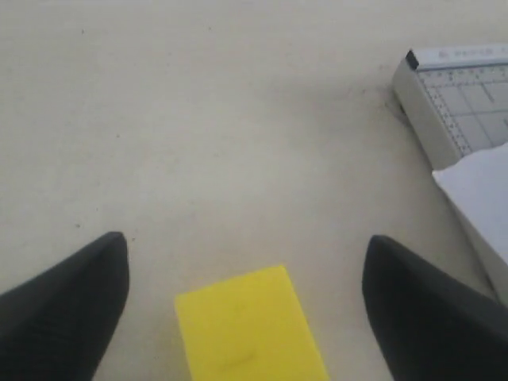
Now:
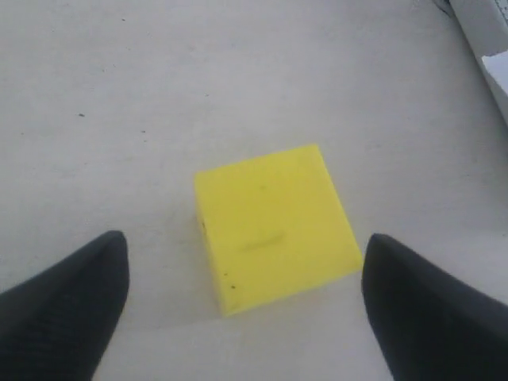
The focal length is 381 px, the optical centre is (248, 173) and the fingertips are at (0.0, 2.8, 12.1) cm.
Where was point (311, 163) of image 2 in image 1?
[280, 284]
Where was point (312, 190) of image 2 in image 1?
[280, 310]
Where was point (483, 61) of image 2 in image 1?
[434, 175]
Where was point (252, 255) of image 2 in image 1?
[227, 375]
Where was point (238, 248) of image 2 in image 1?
[214, 368]
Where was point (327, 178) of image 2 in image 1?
[294, 299]
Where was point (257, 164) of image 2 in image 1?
[232, 286]
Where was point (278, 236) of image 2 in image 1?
[250, 355]
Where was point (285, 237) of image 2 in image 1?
[257, 356]
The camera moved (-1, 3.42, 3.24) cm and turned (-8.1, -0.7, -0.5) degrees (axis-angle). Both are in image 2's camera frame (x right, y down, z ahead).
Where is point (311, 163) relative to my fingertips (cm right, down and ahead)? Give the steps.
Same point in image 1: (280, 284)
Lens distortion: small
With the camera's turn undone = (280, 284) rotated by (8.1, 0.7, 0.5) degrees = (283, 228)
Disparity in y = 228 − 163 = 65 px
Pixels from centre = 228 − 173 = 55 px
Depth = (focal length × move down − pixels from centre × move ahead) ÷ disparity = (381 × 3.42 − 55 × 3.24) ÷ 65 = (1303.02 − 178.2) ÷ 65 = 1124.82 ÷ 65 = 17.3 cm
Right of the camera = (x − centre x) × depth ÷ focal length = (311 − 248) × 17.3 ÷ 381 = 2.9 cm
Down from the camera = (y − centre y) × depth ÷ focal length = (163 − 173) × 17.3 ÷ 381 = -0.5 cm
Offset = (right, down, depth) − fingertips = (2.9, -0.5, 17.3) − (0.0, 2.8, 12.1) = (2.9, -3.3, 5.2) cm
Is that point where the fingertips would close? no
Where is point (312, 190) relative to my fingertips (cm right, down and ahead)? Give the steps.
Same point in image 1: (280, 310)
Lens distortion: small
With the camera's turn undone = (280, 310) rotated by (8.1, 0.7, 0.5) degrees = (282, 252)
Disparity in y = 252 − 190 = 62 px
Pixels from centre = 252 − 173 = 79 px
Depth = (focal length × move down − pixels from centre × move ahead) ÷ disparity = (381 × 3.42 − 79 × 3.24) ÷ 62 = (1303.02 − 255.96) ÷ 62 = 1047.06 ÷ 62 = 16.9 cm
Right of the camera = (x − centre x) × depth ÷ focal length = (312 − 248) × 16.9 ÷ 381 = 2.8 cm
Down from the camera = (y − centre y) × depth ÷ focal length = (190 − 173) × 16.9 ÷ 381 = 0.8 cm
Offset = (right, down, depth) − fingertips = (2.8, 0.8, 16.9) − (0.0, 2.8, 12.1) = (2.8, -2.0, 4.8) cm
Is that point where the fingertips would close? no
